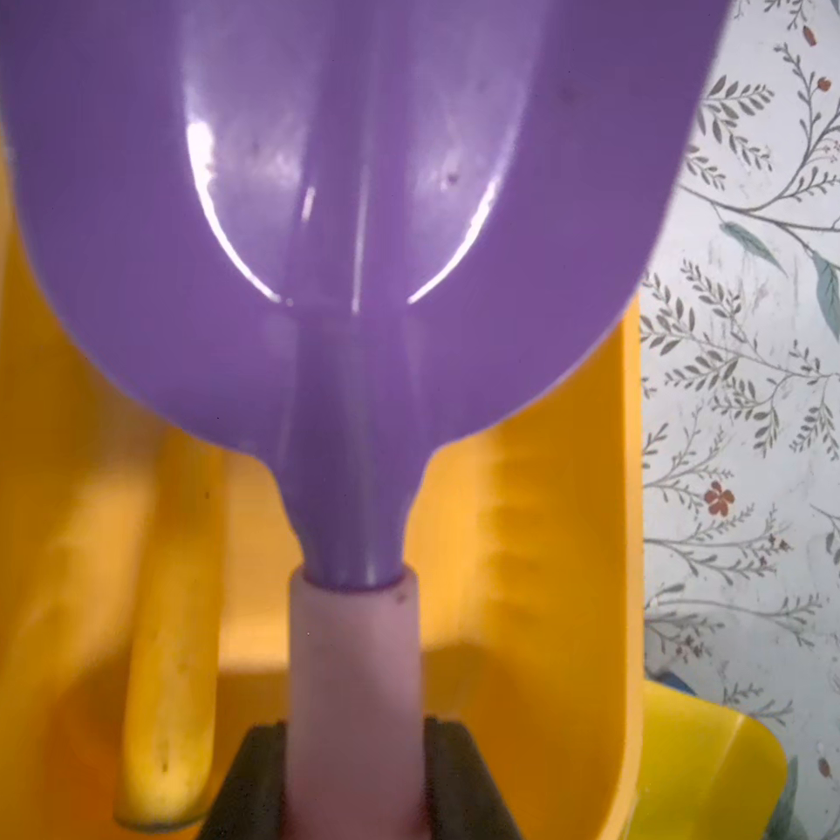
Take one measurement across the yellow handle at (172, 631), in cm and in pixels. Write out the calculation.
Real size ≈ 2.4 cm
Opposite edges: (134, 628), (220, 636)
Size in pixels = sqrt((220 - 134)^2 + (636 - 628)^2) = 86 px
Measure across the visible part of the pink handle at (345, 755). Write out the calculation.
Real size ≈ 1.8 cm
Opposite edges: (285, 755), (423, 755)
Size in pixels = 423 - 285 = 138 px
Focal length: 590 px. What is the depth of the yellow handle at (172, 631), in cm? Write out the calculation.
Distance = focal length * real size / size in pixels = 590 * 2.4 / 86 = 16.5 cm
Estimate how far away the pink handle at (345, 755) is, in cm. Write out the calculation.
Distance = focal length * real size / size in pixels = 590 * 1.8 / 138 = 7.7 cm
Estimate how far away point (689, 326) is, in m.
0.249
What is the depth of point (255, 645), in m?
0.188
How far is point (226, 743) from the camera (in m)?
0.184
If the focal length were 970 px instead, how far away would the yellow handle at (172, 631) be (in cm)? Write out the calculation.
Distance = focal length * real size / size in pixels = 970 * 2.4 / 86 = 27.1 cm
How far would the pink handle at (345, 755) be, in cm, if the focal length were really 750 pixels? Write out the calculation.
Distance = focal length * real size / size in pixels = 750 * 1.8 / 138 = 9.8 cm
